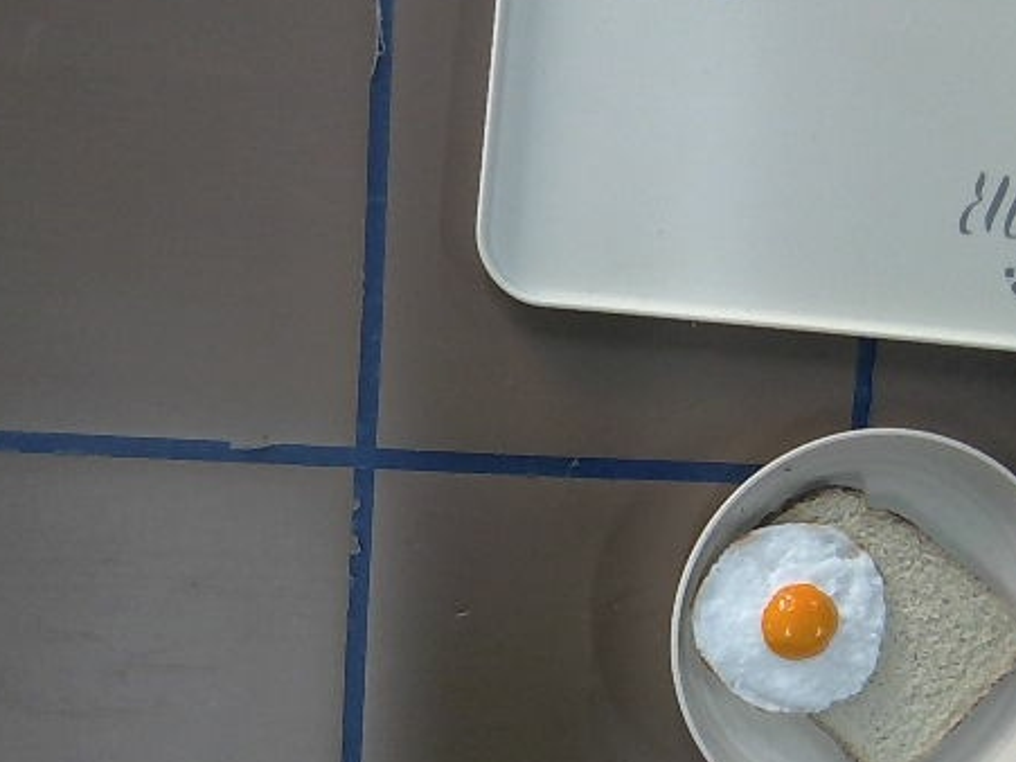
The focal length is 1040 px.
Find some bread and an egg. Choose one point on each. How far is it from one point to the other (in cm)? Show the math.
Bread: pixel (956, 639), depth ≈ 50.3 cm
Egg: pixel (789, 614), depth ≈ 48.4 cm
Difference in the image plane ≈ 8.8 cm
Depth difference = 50.3 - 48.4 = 1.9 cm
Total distance = √(difference in the image plane² + depth difference²) = √(8.8² + 1.9²) = 9.0 cm
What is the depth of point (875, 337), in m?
0.494
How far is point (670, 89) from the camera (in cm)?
49.1
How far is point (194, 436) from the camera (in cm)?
49.8
